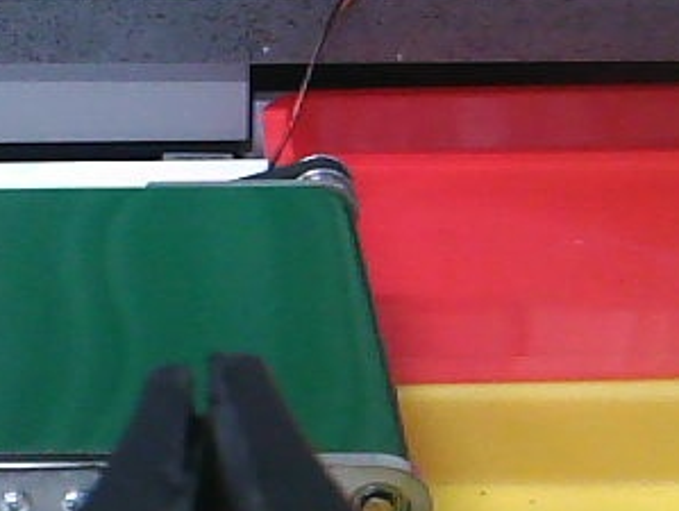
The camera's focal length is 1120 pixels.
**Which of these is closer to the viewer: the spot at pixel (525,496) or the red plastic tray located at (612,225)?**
the spot at pixel (525,496)

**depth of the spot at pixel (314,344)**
about 33.7 centimeters

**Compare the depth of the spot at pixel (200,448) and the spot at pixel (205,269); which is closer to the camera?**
the spot at pixel (200,448)

